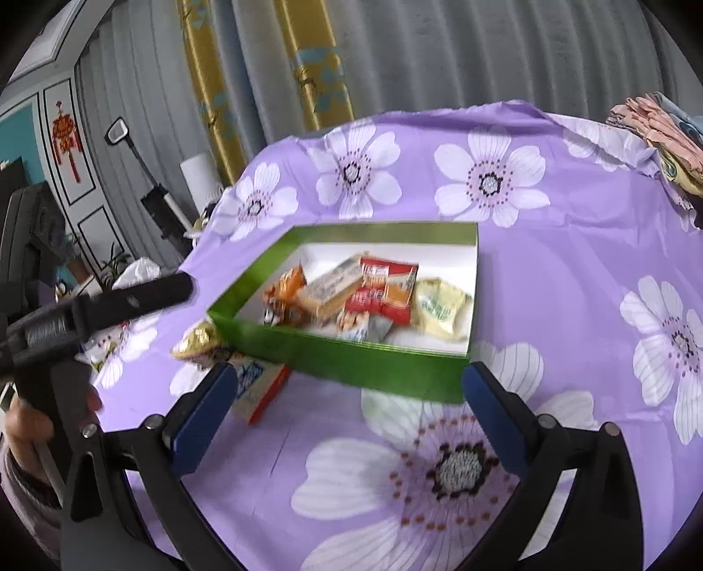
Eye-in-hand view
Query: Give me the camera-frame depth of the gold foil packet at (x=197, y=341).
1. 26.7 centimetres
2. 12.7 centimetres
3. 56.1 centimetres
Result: 1.
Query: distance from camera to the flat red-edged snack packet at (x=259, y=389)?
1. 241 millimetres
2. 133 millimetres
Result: 1.
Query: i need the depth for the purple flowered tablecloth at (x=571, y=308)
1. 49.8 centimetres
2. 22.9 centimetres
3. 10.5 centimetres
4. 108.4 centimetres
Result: 2.
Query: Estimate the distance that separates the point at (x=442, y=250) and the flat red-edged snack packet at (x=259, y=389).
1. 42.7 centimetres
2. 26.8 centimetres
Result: 2.
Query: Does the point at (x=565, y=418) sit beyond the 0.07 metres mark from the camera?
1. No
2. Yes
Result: 2.
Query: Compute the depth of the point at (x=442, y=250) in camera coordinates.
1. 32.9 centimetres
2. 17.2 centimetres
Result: 1.
